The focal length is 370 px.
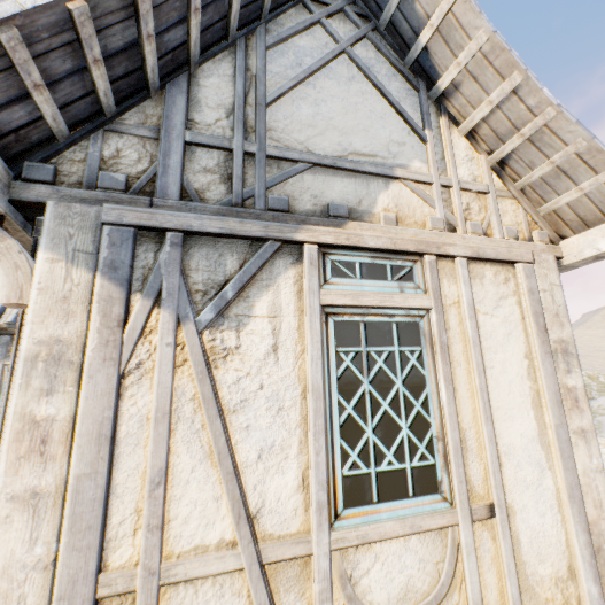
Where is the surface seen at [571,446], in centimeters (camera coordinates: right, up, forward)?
(212, -112, 283)

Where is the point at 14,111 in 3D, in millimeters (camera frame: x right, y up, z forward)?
(-1518, 1014, 1990)

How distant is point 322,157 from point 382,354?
1.63 meters

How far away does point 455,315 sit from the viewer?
2.84m

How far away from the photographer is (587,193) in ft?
10.2

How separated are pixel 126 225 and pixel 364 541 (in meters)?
2.36

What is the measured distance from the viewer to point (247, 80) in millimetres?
2920

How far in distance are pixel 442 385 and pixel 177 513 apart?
1.84 m

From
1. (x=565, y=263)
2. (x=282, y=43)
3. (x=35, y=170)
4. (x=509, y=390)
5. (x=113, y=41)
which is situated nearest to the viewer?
(x=113, y=41)

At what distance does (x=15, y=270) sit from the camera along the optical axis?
7.07ft

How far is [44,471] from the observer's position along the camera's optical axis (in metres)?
1.94

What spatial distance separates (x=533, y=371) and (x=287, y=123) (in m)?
2.86

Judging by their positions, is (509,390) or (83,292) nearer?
(83,292)

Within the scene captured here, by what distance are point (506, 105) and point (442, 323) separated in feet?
6.82

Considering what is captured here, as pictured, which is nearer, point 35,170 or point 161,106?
point 35,170

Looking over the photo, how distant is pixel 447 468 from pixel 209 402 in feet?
5.47

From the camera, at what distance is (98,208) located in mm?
2276

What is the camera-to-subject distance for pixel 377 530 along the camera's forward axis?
7.51 feet

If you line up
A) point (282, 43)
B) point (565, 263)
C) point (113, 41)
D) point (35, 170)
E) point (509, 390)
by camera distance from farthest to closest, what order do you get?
1. point (565, 263)
2. point (282, 43)
3. point (509, 390)
4. point (35, 170)
5. point (113, 41)

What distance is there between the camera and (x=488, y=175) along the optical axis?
11.2 feet

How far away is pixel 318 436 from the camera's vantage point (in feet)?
7.55

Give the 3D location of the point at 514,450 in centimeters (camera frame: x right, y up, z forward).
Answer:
(160, -110, 272)
